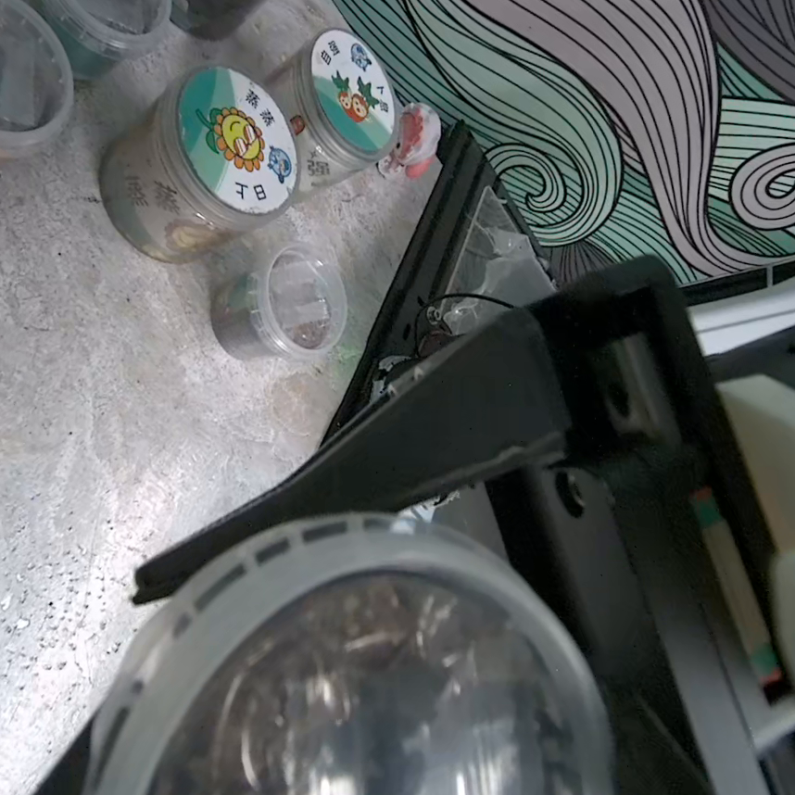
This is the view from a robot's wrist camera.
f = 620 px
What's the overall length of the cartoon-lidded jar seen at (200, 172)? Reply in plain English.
It's 112 mm long.
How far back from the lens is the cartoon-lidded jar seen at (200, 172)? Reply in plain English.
Roughly 312 mm.
